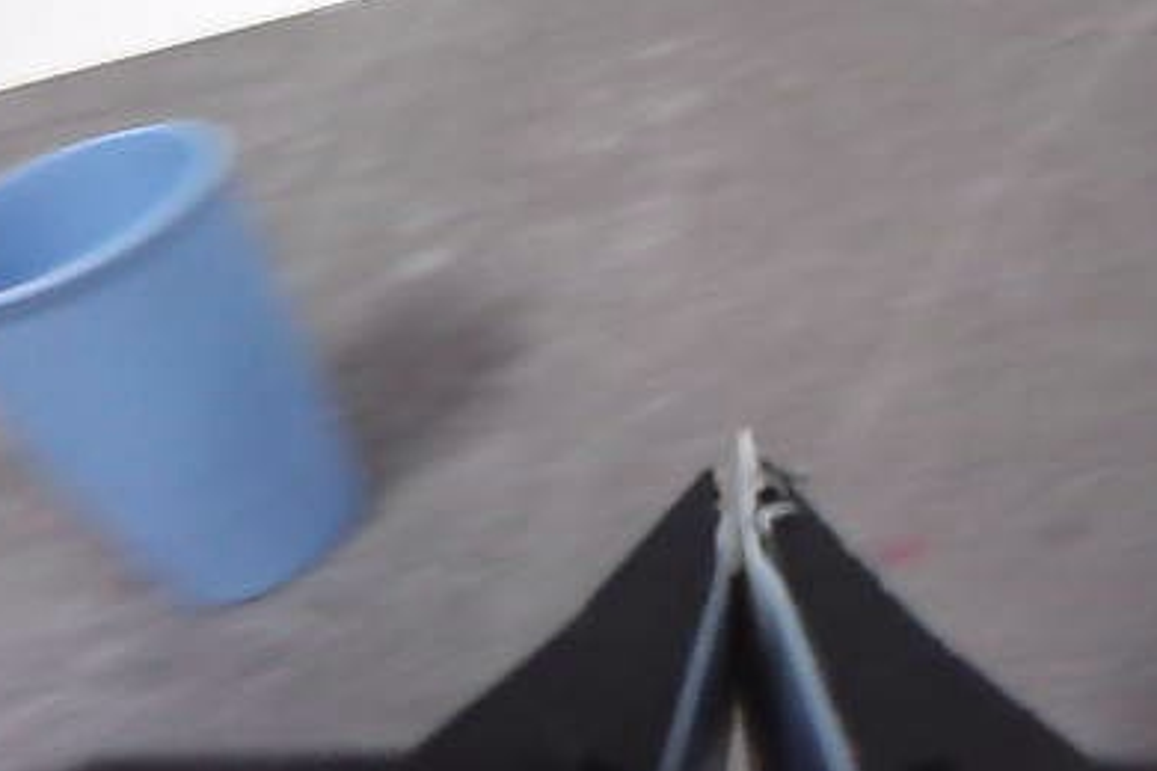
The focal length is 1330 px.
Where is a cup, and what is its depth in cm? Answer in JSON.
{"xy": [96, 292], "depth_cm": 29.0}
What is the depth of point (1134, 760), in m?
0.239
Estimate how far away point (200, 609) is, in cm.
34.8
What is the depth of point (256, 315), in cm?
32.4
